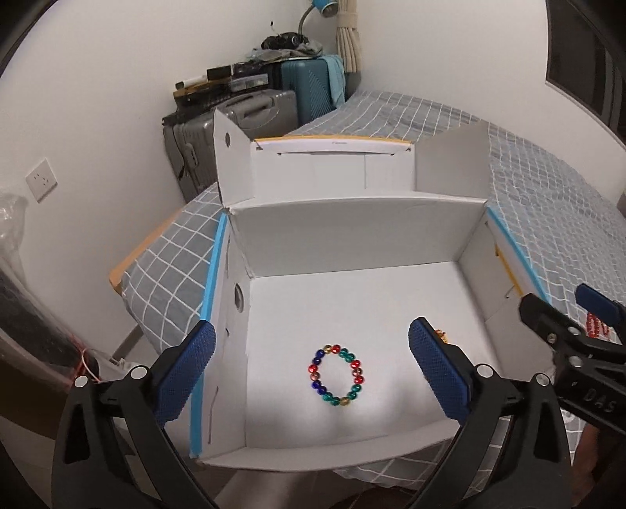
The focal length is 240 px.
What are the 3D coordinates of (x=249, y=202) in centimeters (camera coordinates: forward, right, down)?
(24.6, -6.7, -5.8)

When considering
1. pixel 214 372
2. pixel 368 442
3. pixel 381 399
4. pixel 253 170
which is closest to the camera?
pixel 214 372

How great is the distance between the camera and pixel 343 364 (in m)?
0.25

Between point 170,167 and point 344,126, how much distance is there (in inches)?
24.95

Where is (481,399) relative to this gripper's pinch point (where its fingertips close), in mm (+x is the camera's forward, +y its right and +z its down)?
(-81, 52, 8)

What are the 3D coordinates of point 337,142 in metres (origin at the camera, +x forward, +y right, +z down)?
(0.435, 0.051, -0.226)

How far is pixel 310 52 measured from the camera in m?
0.74

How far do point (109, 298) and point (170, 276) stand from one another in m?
0.63

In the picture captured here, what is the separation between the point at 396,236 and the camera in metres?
0.29

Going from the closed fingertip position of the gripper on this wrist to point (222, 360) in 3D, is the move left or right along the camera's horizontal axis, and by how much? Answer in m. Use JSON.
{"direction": "left", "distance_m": 0.075}

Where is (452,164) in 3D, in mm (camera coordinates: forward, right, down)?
(330, 234, -155)

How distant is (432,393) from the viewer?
0.714 feet

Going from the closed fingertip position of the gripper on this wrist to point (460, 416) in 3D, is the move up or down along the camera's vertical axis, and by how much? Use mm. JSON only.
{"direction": "down", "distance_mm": 18}

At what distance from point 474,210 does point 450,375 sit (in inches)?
11.04

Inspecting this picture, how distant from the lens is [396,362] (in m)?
0.25

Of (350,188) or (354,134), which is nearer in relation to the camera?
(350,188)

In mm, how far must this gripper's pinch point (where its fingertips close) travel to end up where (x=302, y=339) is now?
155

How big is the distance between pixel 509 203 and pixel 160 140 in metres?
1.09

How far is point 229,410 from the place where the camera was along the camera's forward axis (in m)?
0.17

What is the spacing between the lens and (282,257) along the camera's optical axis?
301mm

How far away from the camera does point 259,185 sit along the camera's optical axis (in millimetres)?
447

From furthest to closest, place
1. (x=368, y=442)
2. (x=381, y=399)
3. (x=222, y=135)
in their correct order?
(x=222, y=135), (x=381, y=399), (x=368, y=442)

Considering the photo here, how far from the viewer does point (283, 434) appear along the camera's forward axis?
0.653 feet

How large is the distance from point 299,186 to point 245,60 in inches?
29.49

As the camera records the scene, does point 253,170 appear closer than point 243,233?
No

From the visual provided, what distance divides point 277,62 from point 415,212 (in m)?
0.85

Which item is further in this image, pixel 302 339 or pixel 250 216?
pixel 302 339
